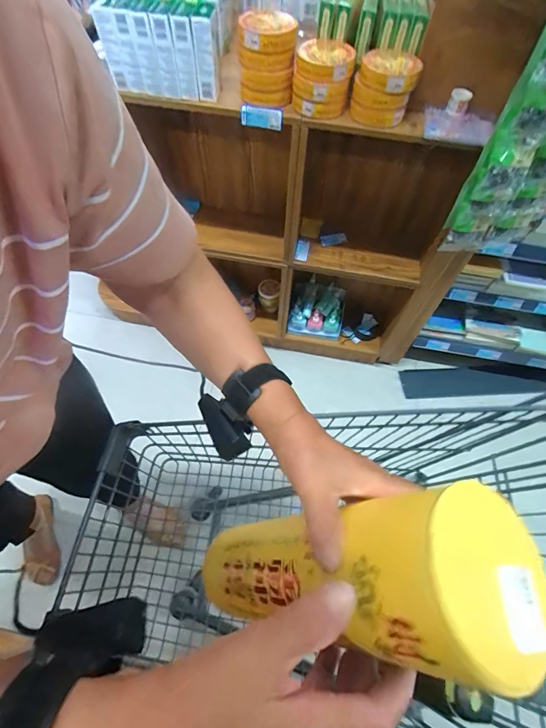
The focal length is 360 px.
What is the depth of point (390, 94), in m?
0.661
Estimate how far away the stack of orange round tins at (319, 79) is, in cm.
72.4
